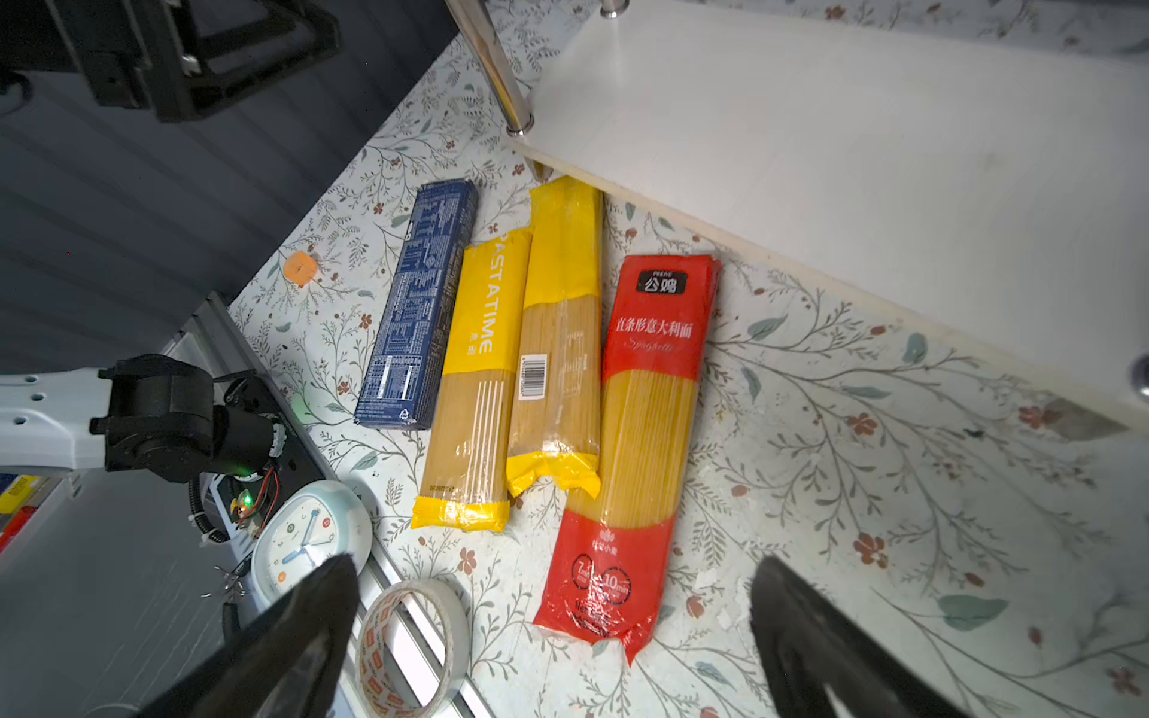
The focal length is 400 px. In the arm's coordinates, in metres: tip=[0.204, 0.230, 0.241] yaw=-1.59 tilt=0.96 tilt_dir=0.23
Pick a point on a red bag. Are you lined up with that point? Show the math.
Red bag: pixel (616, 532)
Going straight down, the gripper lands at: (649, 563)
Error right in the image ≈ -0.020 m
Error up in the image ≈ 0.018 m
Image right, in the arm's axes = (cos(yaw), sin(yaw)) = (cos(-1.59), sin(-1.59)) = (-0.019, -1.000)
Image up, in the arm's axes = (-sin(yaw), cos(yaw)) = (1.000, -0.019)
Move = error right * image right + error up * image up = -0.020 * (-0.019, -1.000) + 0.018 * (1.000, -0.019) = (0.018, 0.020) m
Goal = tip + move = (0.204, 0.230) + (0.018, 0.020) = (0.222, 0.250) m
Distance to move = sqrt(0.018^2 + 0.020^2) = 0.027 m
Lined up (within 0.02 m)? 0.027 >= 0.02, so no
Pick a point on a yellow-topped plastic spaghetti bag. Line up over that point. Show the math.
Yellow-topped plastic spaghetti bag: pixel (461, 499)
Going straight down, the gripper lands at: (649, 563)
Error right in the image ≈ -0.148 m
Error up in the image ≈ 0.043 m
Image right, in the arm's axes = (cos(yaw), sin(yaw)) = (cos(-1.59), sin(-1.59)) = (-0.019, -1.000)
Image up, in the arm's axes = (-sin(yaw), cos(yaw)) = (1.000, -0.019)
Move = error right * image right + error up * image up = -0.148 * (-0.019, -1.000) + 0.043 * (1.000, -0.019) = (0.046, 0.147) m
Goal = tip + move = (0.204, 0.230) + (0.046, 0.147) = (0.250, 0.377) m
Distance to move = sqrt(0.046^2 + 0.147^2) = 0.154 m
Lined up before moving (within 0.02 m)? 0.154 >= 0.02, so no
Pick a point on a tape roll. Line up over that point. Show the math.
Tape roll: pixel (377, 686)
Going straight down, the gripper lands at: (649, 563)
Error right in the image ≈ -0.221 m
Error up in the image ≈ -0.082 m
Image right, in the arm's axes = (cos(yaw), sin(yaw)) = (cos(-1.59), sin(-1.59)) = (-0.019, -1.000)
Image up, in the arm's axes = (-sin(yaw), cos(yaw)) = (1.000, -0.019)
Move = error right * image right + error up * image up = -0.221 * (-0.019, -1.000) + (-0.082) * (1.000, -0.019) = (-0.078, 0.223) m
Goal = tip + move = (0.204, 0.230) + (-0.078, 0.223) = (0.126, 0.453) m
Distance to move = sqrt((-0.078)^2 + 0.223^2) = 0.236 m
Lined up before moving (within 0.02 m)? 0.236 >= 0.02, so no
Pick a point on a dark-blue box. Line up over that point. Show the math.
Dark-blue box: pixel (404, 370)
Going straight down, the gripper lands at: (649, 563)
Error right in the image ≈ -0.216 m
Error up in the image ≈ 0.158 m
Image right, in the arm's axes = (cos(yaw), sin(yaw)) = (cos(-1.59), sin(-1.59)) = (-0.019, -1.000)
Image up, in the arm's axes = (-sin(yaw), cos(yaw)) = (1.000, -0.019)
Move = error right * image right + error up * image up = -0.216 * (-0.019, -1.000) + 0.158 * (1.000, -0.019) = (0.162, 0.213) m
Goal = tip + move = (0.204, 0.230) + (0.162, 0.213) = (0.366, 0.443) m
Distance to move = sqrt(0.162^2 + 0.213^2) = 0.268 m
Lined up before moving (within 0.02 m)? 0.268 >= 0.02, so no
